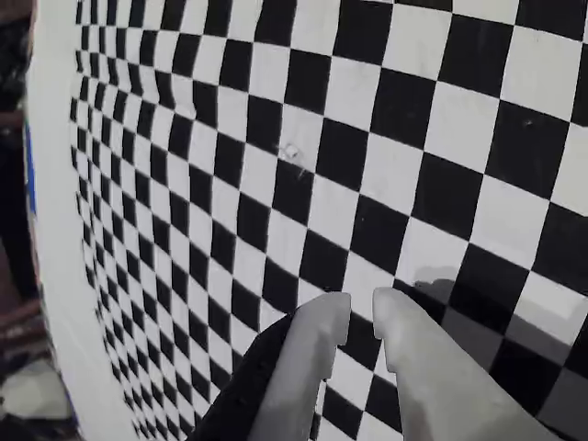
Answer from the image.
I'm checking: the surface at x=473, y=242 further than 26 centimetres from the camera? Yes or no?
no

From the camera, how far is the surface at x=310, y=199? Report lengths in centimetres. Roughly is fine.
18 centimetres

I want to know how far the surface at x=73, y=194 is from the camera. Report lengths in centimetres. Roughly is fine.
39 centimetres

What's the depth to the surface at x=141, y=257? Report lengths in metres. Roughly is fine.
0.30 metres

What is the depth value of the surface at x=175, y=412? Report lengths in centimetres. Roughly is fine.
32 centimetres

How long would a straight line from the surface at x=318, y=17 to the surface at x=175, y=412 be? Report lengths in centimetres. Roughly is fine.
29 centimetres

